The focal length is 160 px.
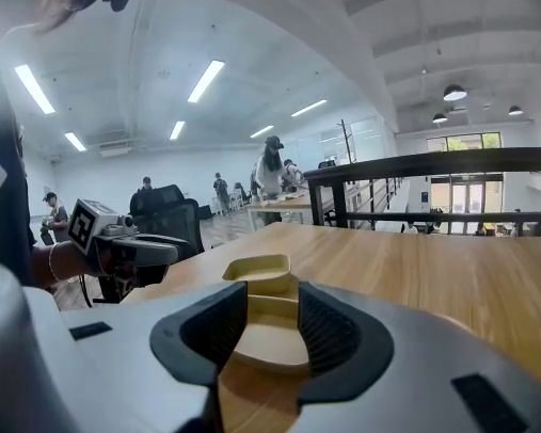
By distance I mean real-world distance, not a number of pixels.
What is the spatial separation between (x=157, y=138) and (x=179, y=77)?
8.547 feet

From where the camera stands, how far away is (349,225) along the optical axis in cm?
76.8

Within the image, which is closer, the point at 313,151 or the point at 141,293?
the point at 141,293

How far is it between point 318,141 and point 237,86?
3222 millimetres

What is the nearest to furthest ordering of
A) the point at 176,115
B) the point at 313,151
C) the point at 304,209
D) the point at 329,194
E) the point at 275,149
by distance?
the point at 304,209
the point at 329,194
the point at 275,149
the point at 176,115
the point at 313,151

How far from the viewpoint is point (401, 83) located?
2926 mm

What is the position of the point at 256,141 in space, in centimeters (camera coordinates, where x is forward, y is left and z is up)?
(628.5, 58.9, 314.9)

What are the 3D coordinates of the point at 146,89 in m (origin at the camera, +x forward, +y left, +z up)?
(2.288, 2.656, 2.648)

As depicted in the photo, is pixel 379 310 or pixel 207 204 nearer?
pixel 379 310

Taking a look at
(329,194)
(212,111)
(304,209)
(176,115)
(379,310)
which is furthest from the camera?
(212,111)

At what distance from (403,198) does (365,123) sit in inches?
101.00

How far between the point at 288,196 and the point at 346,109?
13.949ft

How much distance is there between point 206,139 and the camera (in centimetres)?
540.9

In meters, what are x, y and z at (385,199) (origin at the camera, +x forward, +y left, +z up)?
(2.493, -2.054, 0.265)

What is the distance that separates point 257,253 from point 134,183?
544.1 cm

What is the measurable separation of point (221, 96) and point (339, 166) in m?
4.513

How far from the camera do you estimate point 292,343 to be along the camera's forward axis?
0.741 ft

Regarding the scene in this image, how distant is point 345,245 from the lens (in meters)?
0.508

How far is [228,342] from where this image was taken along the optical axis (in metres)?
0.079

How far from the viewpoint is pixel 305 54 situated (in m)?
2.591

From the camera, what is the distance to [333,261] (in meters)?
0.434

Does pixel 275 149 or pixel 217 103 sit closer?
pixel 275 149

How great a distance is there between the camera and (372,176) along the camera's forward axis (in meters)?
0.582
